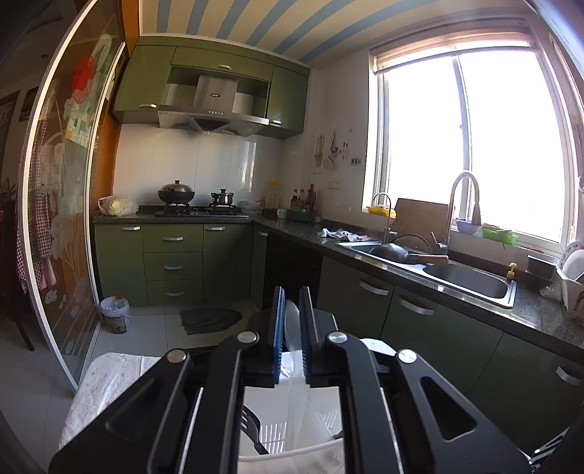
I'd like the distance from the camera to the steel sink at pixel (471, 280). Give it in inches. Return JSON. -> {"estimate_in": 28.8}
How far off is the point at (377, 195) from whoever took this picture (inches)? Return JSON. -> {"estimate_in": 55.7}
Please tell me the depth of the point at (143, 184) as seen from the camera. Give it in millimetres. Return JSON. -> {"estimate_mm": 1688}
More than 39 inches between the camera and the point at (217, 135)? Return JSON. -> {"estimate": true}
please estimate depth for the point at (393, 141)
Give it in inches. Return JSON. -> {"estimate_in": 53.6}
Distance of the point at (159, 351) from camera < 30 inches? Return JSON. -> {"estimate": false}
